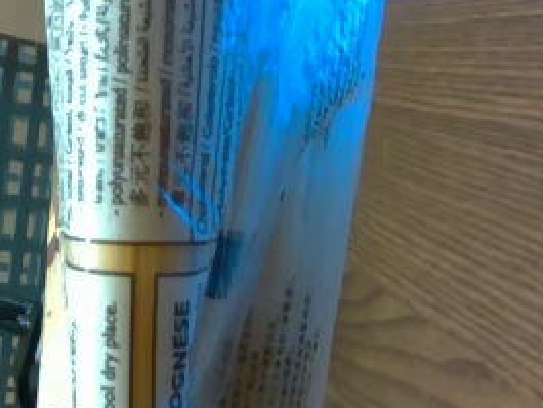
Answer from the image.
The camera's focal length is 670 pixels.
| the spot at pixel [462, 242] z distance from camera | 29.3 cm |
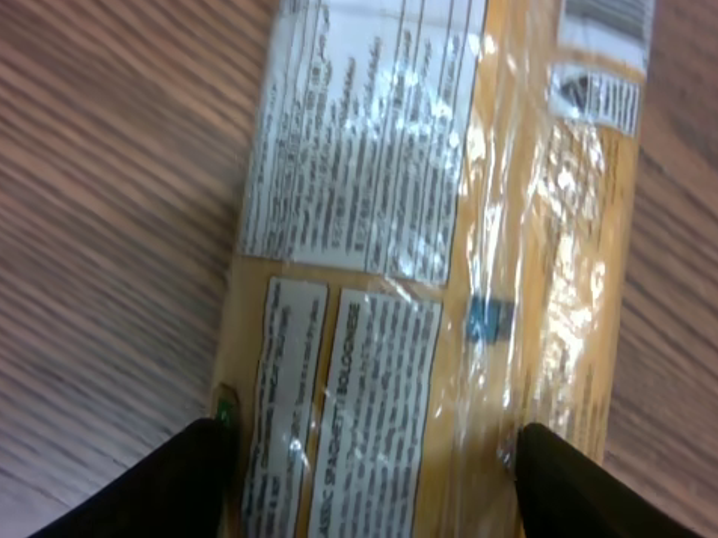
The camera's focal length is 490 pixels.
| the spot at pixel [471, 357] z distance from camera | 9.2 cm |
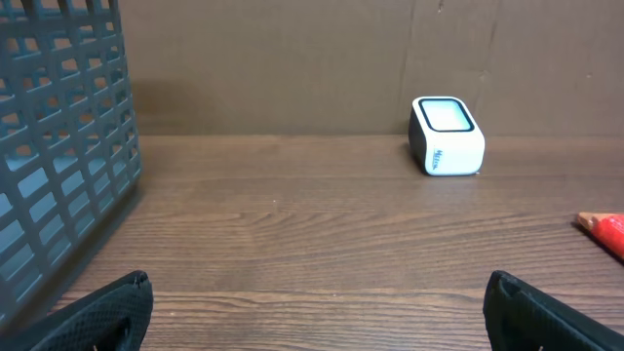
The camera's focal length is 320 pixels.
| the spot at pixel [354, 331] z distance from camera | 25.9 cm |
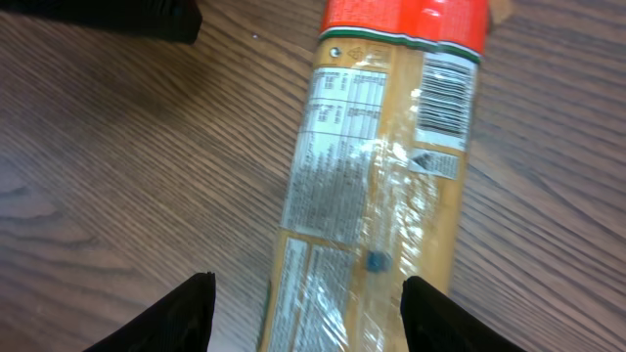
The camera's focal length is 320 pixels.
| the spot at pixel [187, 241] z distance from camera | 18.4 cm |
